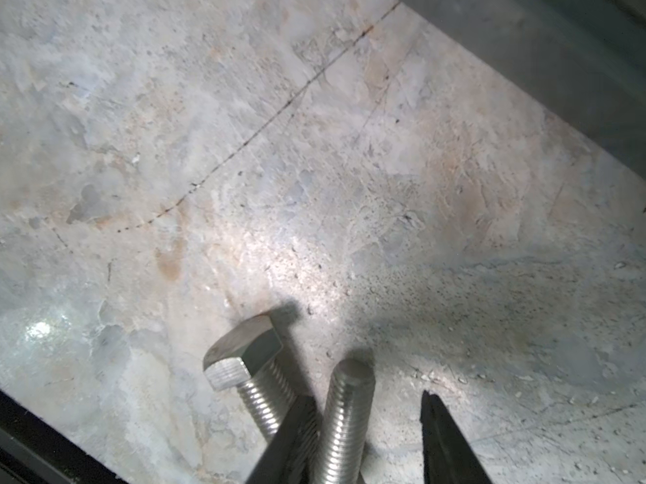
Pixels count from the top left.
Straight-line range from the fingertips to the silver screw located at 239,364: 39 mm.
